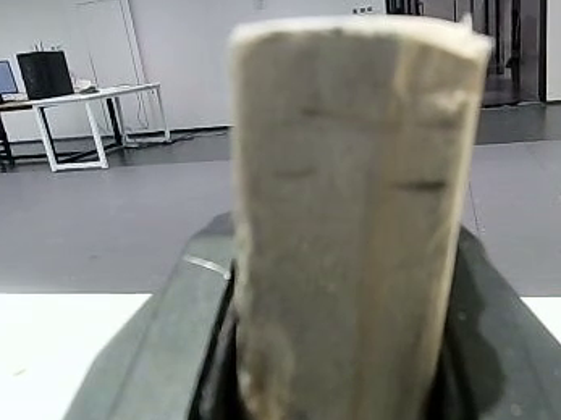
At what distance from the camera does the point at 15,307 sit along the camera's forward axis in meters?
0.54

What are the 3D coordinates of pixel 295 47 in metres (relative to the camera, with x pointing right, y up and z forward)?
(0.002, 0.018, 0.054)

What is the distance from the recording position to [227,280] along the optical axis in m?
0.07

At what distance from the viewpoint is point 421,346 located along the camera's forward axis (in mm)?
61

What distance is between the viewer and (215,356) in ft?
0.21

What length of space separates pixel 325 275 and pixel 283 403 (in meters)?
0.02

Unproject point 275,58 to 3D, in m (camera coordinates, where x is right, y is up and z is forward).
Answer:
(-0.001, 0.017, 0.055)

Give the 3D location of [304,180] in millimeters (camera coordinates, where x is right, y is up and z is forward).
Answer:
(3, 4, 58)

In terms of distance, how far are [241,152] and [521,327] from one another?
0.04 metres

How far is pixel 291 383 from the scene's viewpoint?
0.209 ft

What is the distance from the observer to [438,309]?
0.06 m

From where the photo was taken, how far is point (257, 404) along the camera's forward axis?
0.07 m

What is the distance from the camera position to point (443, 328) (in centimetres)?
6.3

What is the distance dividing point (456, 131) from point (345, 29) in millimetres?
18

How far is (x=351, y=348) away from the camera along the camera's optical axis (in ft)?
0.20
